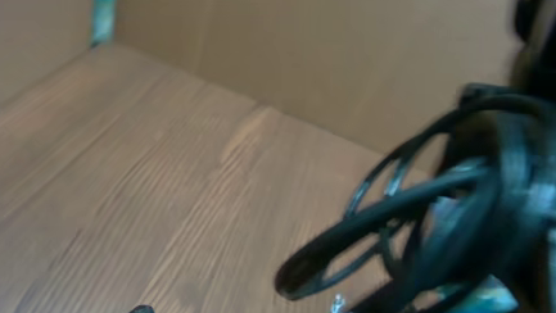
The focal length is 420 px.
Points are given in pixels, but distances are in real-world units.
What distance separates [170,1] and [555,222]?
875 mm

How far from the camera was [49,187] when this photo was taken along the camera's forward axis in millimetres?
593

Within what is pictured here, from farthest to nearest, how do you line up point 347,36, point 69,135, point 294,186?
point 347,36, point 294,186, point 69,135

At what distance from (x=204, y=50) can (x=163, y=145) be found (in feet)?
0.911

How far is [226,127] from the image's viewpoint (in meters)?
0.850

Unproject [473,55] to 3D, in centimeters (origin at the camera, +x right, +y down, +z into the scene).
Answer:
(36.1, -18.6, 80.9)

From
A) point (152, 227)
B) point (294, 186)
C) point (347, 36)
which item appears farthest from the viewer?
point (347, 36)

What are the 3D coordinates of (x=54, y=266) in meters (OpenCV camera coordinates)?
(-0.285, 0.140, 0.506)

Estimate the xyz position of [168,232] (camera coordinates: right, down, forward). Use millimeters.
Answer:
(-162, 113, 605)

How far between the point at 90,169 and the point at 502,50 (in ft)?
2.464

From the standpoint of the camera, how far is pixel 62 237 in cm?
53.9

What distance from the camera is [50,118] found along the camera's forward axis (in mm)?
702

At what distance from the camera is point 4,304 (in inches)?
17.73

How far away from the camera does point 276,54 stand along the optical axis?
887 mm

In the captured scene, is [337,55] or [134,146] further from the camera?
[337,55]

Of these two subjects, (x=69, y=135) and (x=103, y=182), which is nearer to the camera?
(x=103, y=182)

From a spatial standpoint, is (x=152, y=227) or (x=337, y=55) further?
(x=337, y=55)

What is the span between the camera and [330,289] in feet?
2.049

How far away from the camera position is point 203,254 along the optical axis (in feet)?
1.953

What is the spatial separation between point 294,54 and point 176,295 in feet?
1.800

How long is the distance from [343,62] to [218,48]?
0.267 m

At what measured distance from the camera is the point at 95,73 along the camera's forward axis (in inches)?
33.06

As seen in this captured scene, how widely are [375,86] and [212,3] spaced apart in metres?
0.374
